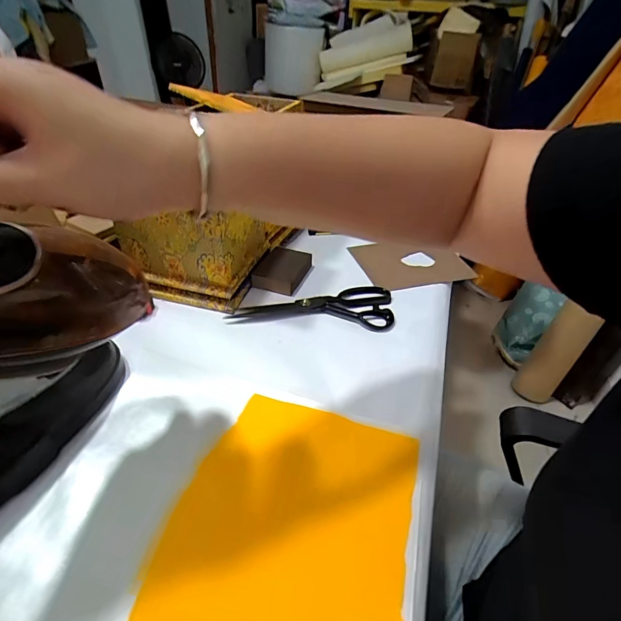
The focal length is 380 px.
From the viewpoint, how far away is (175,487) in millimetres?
362

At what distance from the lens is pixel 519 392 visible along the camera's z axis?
137.7cm

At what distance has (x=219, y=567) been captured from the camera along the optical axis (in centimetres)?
31.0

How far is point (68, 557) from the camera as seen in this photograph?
309 mm

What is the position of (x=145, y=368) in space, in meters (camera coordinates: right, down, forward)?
(-0.192, 0.067, 0.441)

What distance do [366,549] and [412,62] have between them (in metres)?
2.25

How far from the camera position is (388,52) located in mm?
1891

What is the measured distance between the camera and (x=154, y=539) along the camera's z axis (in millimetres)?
333

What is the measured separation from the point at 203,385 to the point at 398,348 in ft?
0.84

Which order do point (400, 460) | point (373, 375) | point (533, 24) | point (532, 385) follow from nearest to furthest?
point (400, 460), point (373, 375), point (532, 385), point (533, 24)

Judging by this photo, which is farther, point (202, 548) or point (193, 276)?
point (193, 276)

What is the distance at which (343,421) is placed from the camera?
0.42 metres

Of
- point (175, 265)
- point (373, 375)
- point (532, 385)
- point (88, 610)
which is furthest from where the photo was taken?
point (532, 385)

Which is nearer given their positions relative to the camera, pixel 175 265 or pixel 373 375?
pixel 373 375

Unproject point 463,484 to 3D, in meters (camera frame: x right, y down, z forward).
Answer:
(0.203, 0.231, 0.500)

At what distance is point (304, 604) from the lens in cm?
30.0

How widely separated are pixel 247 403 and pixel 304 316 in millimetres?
172

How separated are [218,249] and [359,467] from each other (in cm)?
32.8

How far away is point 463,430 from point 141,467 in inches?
47.73

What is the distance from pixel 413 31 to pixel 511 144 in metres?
2.17

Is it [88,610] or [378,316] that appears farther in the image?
[378,316]

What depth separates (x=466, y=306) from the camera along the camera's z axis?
1646 millimetres

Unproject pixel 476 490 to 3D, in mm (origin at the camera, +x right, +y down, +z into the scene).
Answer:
(218, 236, 497)
